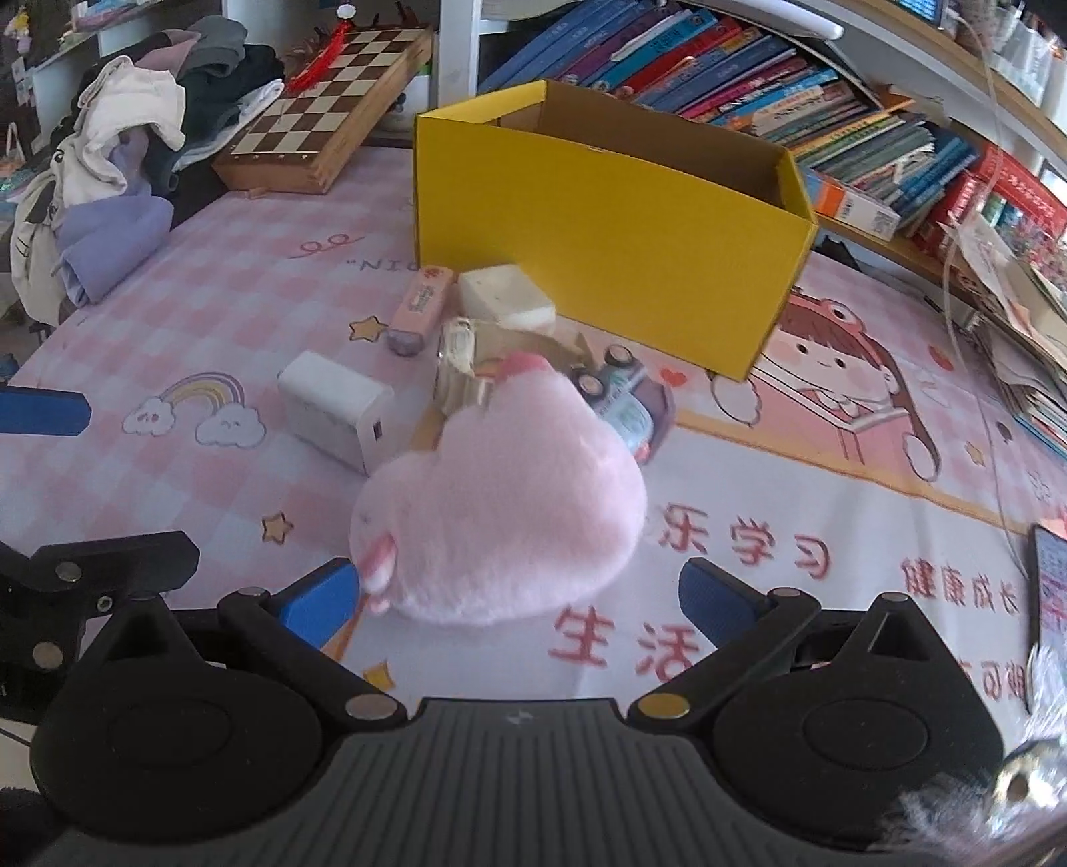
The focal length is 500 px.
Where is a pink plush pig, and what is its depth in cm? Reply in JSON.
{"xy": [507, 494], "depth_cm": 14.7}
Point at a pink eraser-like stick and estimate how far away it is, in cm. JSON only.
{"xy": [419, 309], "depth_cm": 28.2}
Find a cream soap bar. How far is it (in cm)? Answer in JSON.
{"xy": [505, 299], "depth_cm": 27.6}
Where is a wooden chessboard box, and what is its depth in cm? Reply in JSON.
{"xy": [327, 114], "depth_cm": 39.9}
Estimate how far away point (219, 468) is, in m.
0.220
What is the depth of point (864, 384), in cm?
31.3
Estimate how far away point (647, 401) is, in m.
0.224
